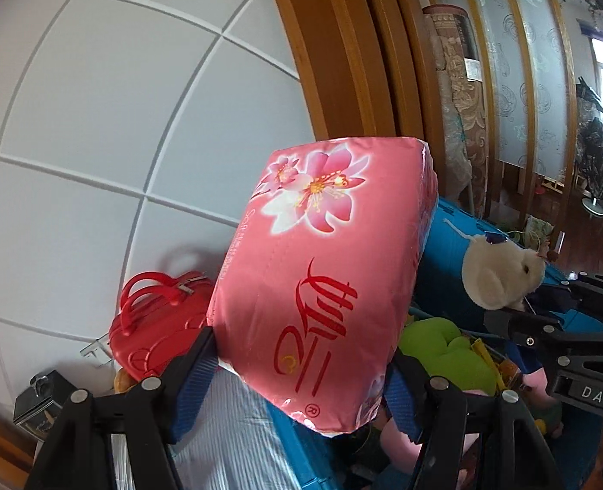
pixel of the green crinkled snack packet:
no green crinkled snack packet in this image
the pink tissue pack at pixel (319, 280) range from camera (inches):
3.7
